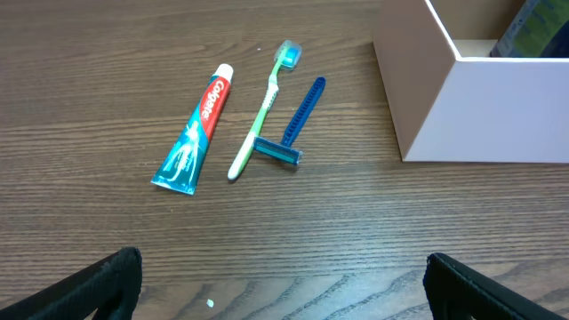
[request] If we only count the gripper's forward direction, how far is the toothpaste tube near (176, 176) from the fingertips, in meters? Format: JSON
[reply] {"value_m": 0.133}
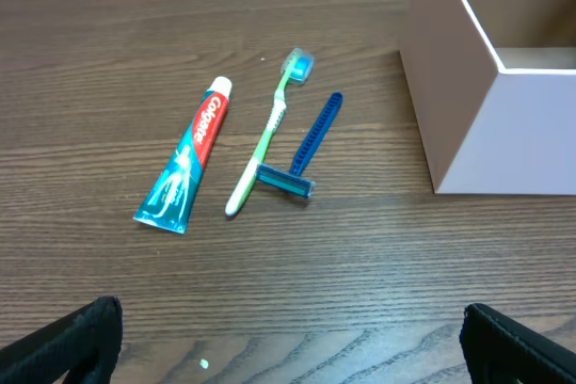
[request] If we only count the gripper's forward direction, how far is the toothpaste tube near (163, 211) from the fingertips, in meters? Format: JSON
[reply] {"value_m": 0.133}
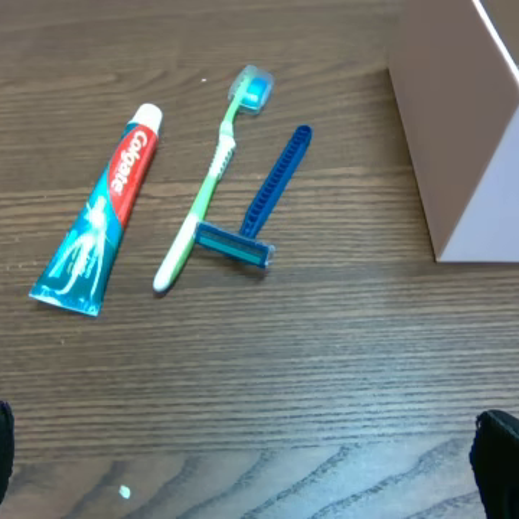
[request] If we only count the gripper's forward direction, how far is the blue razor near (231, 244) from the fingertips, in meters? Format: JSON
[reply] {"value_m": 0.150}
